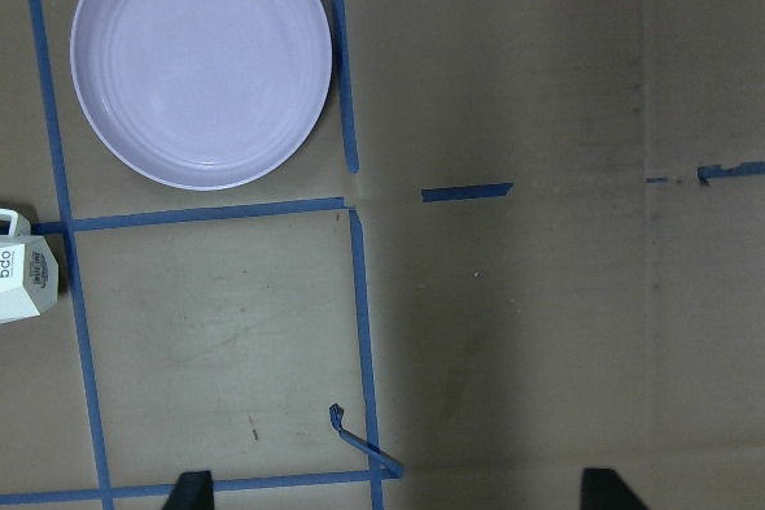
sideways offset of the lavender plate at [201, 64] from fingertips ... left 5 inches
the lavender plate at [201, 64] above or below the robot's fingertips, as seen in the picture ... above
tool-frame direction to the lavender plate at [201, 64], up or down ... up
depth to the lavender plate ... 19 inches
